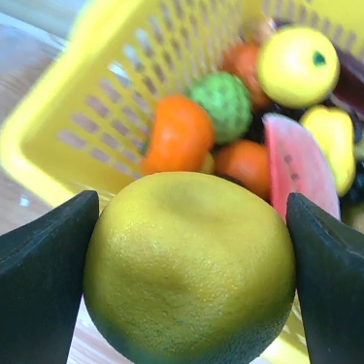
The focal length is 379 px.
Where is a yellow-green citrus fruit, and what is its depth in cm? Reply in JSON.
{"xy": [189, 291], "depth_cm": 10.7}
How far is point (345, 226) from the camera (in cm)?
10.7
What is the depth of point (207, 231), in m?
0.118
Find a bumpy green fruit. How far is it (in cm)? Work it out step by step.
Location: (221, 105)
Edges: (206, 75), (243, 134)
Apparent span = sqrt((243 - 206)^2 + (134 - 75)^2) = 70 px
Actual span: about 7.4 cm
Distance from the camera = focal length * actual span / apparent span = 379 * 7.4 / 70 = 40.1 cm
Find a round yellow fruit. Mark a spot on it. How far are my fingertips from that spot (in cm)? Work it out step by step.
Where the fingertips would meet: at (192, 202), depth: about 14.9 cm
Round yellow fruit: at (297, 66), depth: about 36.0 cm
Forward = object depth - fingertip depth = 36.0 - 14.9 = 21.1 cm
Right of the fingertips: about 9.1 cm
Down from the fingertips: about -10.2 cm
Distance = sqrt(forward^2 + right^2 + down^2) = sqrt(21.1^2 + 9.1^2 + (-10.2)^2) = 25.1 cm
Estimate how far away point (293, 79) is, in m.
0.364
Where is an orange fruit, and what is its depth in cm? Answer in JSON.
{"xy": [178, 130], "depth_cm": 32.7}
